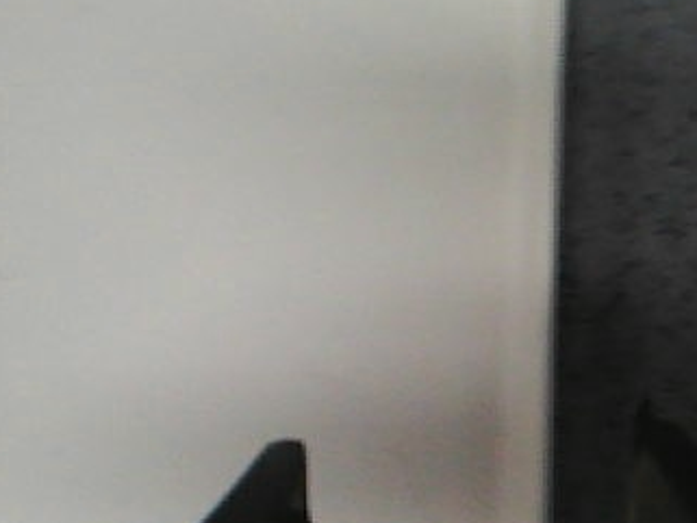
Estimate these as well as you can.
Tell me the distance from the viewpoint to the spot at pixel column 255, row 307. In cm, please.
23.5 centimetres
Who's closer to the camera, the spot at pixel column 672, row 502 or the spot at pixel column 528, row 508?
The spot at pixel column 672, row 502
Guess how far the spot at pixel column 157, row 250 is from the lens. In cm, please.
23.7 centimetres
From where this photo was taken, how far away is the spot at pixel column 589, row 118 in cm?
24.0 centimetres
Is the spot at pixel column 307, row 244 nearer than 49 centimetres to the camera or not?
Yes
